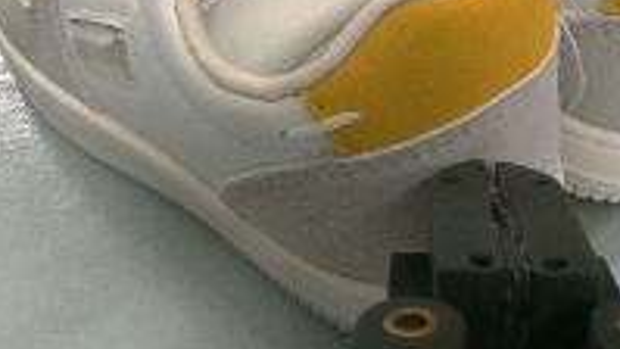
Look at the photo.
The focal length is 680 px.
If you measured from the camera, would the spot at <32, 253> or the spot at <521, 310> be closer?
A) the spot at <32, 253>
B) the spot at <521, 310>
B
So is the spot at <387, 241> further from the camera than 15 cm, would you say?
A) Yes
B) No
B
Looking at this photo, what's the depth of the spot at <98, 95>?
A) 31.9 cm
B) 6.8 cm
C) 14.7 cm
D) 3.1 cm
C
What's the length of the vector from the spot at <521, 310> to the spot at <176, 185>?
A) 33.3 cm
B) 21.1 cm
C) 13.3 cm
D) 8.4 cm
D
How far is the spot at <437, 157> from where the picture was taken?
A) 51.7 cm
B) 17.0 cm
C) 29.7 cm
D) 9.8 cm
D
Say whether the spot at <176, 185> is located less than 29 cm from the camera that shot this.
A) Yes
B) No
A
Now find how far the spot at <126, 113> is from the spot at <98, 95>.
1.0 cm
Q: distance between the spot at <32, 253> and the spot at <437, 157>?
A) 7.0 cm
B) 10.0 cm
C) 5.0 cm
B
